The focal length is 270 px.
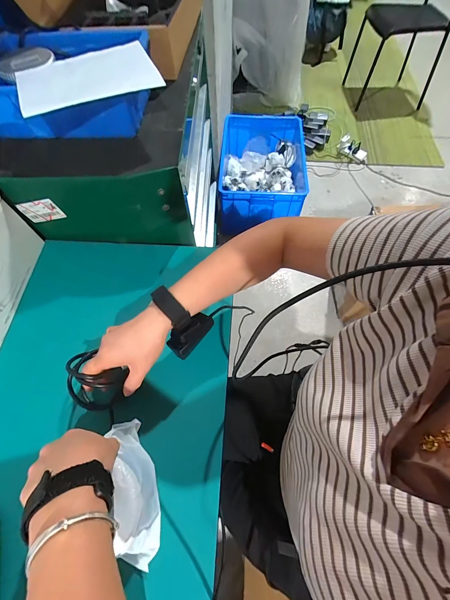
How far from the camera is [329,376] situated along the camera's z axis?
0.287 metres

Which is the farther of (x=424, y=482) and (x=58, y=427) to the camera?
(x=58, y=427)

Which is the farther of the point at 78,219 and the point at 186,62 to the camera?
the point at 186,62

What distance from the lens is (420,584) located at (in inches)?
6.27

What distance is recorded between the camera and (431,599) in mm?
153

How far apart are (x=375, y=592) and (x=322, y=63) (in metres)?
2.946

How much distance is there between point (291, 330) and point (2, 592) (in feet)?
3.656

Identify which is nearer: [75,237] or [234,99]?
[75,237]

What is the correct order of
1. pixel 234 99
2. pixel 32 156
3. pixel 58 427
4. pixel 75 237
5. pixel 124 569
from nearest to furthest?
1. pixel 124 569
2. pixel 58 427
3. pixel 32 156
4. pixel 75 237
5. pixel 234 99

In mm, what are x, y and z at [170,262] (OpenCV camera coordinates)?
(-106, -71, 518)

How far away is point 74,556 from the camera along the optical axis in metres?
0.180

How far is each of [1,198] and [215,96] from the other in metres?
1.142

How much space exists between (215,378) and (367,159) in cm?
183.4

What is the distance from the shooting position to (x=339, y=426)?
0.248 m

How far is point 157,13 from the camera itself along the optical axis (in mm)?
745

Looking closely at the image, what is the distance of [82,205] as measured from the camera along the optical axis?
1.598 feet

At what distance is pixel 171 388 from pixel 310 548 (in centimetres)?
25.5

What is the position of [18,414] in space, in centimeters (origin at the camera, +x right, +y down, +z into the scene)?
(-32.2, 18.0, 42.1)

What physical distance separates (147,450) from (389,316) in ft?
1.162

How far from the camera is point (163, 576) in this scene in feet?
1.066

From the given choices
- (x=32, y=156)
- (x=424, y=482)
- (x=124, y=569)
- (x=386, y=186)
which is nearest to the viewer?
(x=424, y=482)

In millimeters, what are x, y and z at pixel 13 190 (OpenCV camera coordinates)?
(-363, -187, 461)

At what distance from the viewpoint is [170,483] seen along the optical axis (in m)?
0.367
